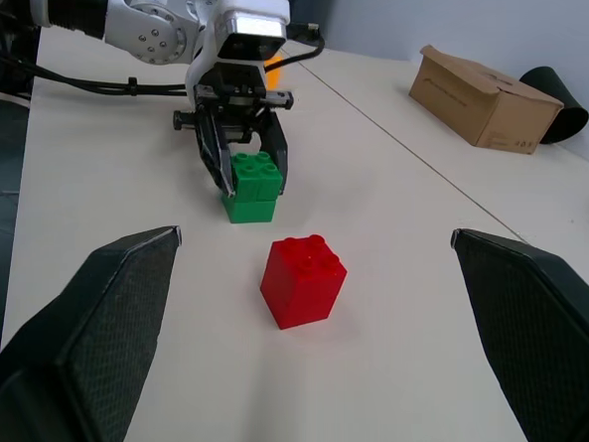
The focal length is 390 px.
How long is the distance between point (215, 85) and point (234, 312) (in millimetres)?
168

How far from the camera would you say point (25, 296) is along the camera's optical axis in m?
0.19

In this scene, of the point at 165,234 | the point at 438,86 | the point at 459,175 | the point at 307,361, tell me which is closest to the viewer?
the point at 165,234

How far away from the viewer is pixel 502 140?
1.867 ft

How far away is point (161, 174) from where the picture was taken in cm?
30.5

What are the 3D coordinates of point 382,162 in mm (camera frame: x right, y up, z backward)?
(97, 65, -430)

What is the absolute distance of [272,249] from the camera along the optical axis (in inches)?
8.48

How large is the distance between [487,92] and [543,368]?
54.9 cm

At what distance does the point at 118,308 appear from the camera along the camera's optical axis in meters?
0.07

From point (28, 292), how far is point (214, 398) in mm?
108

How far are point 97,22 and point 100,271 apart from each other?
316mm

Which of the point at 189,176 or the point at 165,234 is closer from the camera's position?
the point at 165,234

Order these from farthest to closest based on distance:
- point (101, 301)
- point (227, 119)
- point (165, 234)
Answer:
point (227, 119)
point (165, 234)
point (101, 301)

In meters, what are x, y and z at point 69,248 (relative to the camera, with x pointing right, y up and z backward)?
(-0.129, -0.016, -0.223)

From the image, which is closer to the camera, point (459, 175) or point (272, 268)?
point (272, 268)

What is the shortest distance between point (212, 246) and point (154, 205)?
55mm

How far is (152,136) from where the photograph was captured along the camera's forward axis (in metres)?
0.35

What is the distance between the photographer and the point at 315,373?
19.8 cm

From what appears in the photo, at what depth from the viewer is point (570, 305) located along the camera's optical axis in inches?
2.44

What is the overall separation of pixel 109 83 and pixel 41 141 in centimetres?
11.3

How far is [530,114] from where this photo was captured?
56.0 centimetres

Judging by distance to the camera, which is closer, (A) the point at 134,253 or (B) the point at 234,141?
(A) the point at 134,253

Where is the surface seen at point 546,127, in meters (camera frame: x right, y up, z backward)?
(0.377, 0.140, -0.581)
